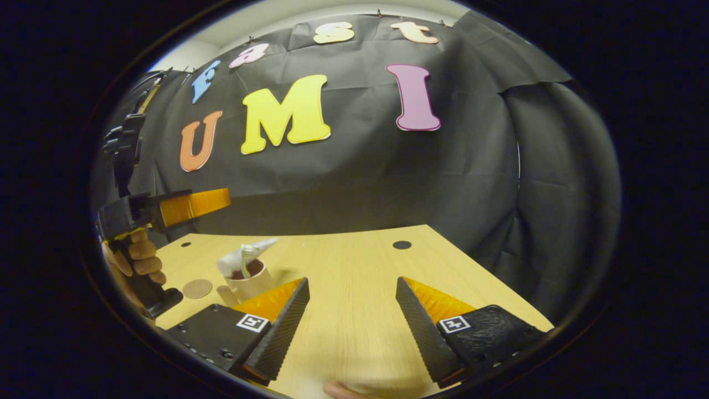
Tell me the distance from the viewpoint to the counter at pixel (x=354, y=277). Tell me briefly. Roughly 0.351 meters from the viewpoint.
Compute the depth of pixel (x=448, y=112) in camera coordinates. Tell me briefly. About 0.480 meters from the camera.
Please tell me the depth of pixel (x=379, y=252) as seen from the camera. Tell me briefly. 0.456 meters, roughly.
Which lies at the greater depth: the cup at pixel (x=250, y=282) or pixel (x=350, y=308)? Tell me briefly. Pixel (x=350, y=308) is the farther one.
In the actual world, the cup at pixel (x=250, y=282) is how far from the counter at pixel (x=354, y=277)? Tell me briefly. ~0.219 meters
